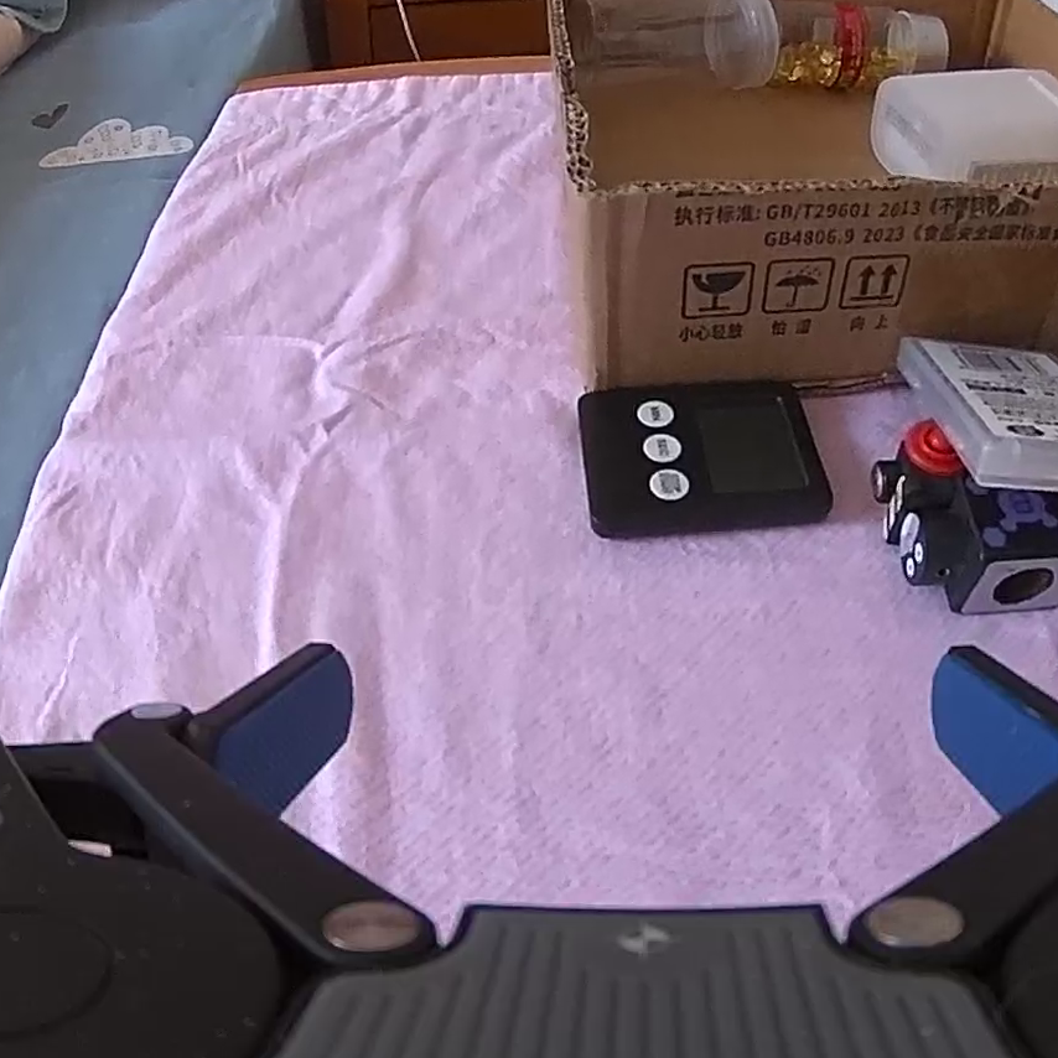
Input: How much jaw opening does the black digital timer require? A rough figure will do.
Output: Roughly 3 inches.
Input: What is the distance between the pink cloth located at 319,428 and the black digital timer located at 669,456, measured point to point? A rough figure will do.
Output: Roughly 4 inches.
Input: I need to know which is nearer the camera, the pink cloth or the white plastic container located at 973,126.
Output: The pink cloth.
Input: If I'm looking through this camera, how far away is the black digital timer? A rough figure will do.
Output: Roughly 10 inches.
